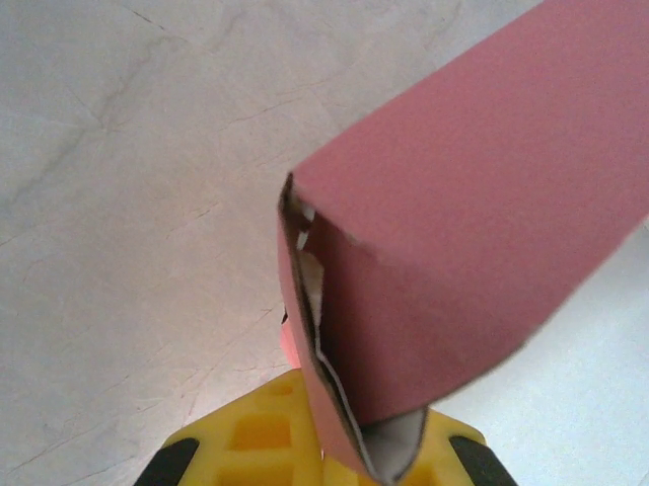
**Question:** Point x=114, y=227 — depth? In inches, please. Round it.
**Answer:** About 8 in from the camera.

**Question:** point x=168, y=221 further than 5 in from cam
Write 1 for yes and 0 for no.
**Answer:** 1

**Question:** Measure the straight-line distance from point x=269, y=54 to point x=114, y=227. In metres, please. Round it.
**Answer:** Somewhere around 0.16 m.

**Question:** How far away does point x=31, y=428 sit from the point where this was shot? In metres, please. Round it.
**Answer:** 0.19 m from the camera.

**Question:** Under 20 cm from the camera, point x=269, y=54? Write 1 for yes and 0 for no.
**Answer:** 0

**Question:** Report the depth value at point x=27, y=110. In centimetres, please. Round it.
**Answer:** Its depth is about 19 cm.

